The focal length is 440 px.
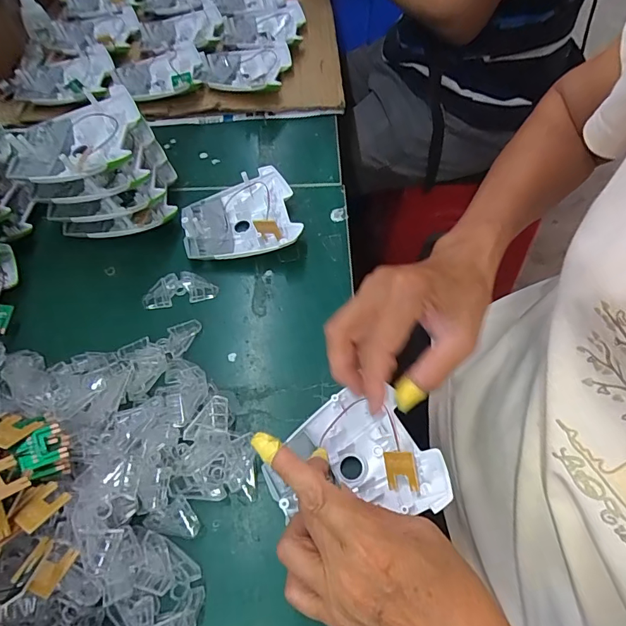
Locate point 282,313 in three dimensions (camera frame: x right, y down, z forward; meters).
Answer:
(-0.027, 0.000, 0.383)

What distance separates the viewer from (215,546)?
0.952 ft

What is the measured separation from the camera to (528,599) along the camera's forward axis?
326mm

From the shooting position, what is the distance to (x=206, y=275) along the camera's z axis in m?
0.408

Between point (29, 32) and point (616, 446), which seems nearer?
point (616, 446)

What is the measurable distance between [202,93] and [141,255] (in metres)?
0.242

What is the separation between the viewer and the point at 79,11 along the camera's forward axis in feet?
2.151

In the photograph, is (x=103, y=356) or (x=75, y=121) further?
(x=75, y=121)

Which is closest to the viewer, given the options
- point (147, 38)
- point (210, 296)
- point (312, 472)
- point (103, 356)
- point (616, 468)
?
point (312, 472)

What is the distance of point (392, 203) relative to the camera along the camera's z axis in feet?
2.591

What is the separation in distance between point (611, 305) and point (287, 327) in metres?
0.231

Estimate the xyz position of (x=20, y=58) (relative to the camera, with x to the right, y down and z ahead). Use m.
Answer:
(-0.408, -0.355, 0.609)

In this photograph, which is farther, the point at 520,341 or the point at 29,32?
the point at 29,32

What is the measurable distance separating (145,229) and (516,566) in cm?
42.5

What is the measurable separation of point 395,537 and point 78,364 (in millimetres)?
272

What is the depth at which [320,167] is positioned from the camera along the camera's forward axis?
0.479m

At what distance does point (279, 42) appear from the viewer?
22.45 inches

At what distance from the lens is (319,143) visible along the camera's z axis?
50.4cm

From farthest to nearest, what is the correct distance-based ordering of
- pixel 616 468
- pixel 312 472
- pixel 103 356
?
pixel 103 356 → pixel 616 468 → pixel 312 472

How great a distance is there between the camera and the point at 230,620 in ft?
0.882

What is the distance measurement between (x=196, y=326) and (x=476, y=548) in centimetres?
30.2

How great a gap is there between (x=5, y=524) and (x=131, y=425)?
9.0 centimetres

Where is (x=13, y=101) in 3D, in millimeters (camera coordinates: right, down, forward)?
(-375, -265, 547)
